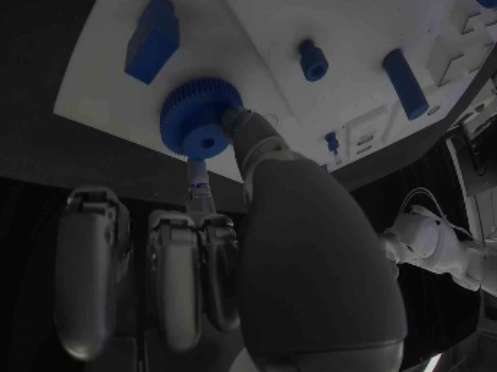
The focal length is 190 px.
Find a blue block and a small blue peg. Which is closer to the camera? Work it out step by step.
Blue block: pixel (149, 39), depth ≈ 5.6 cm
Small blue peg: pixel (313, 62), depth ≈ 8.3 cm
Depths: 5.6 < 8.3
Closer: blue block
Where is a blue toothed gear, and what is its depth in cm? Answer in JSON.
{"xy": [200, 116], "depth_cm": 11.9}
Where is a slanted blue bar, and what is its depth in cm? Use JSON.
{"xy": [405, 82], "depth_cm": 9.0}
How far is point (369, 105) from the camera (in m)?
0.178
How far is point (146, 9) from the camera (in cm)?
6.7
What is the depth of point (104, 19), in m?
0.061
